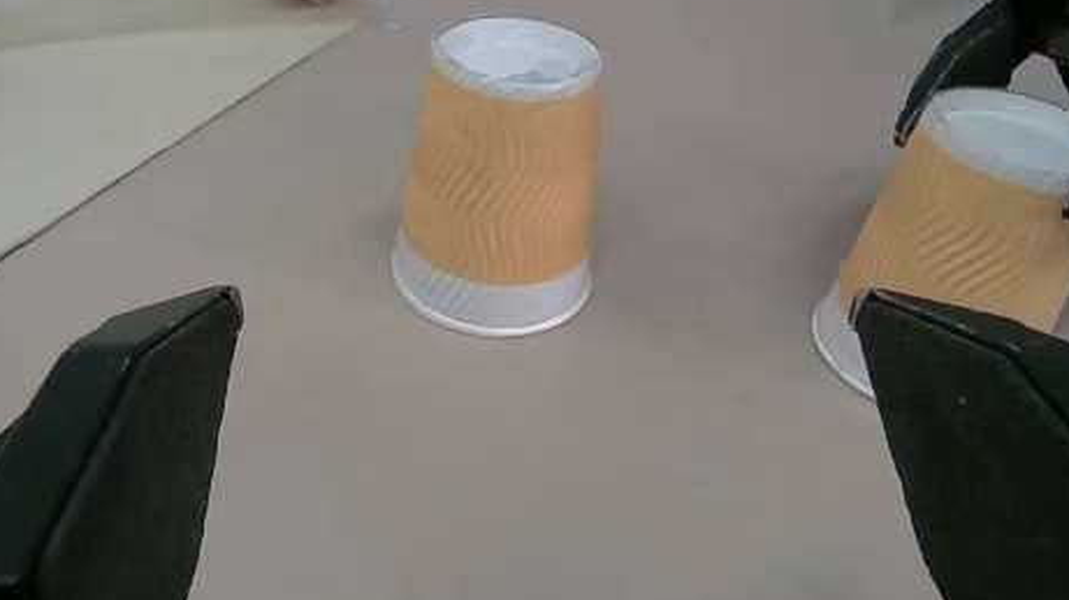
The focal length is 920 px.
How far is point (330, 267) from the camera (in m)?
0.316
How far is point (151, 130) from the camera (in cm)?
38.6
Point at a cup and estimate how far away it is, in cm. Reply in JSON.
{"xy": [492, 260], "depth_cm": 29.0}
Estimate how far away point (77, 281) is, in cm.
30.0
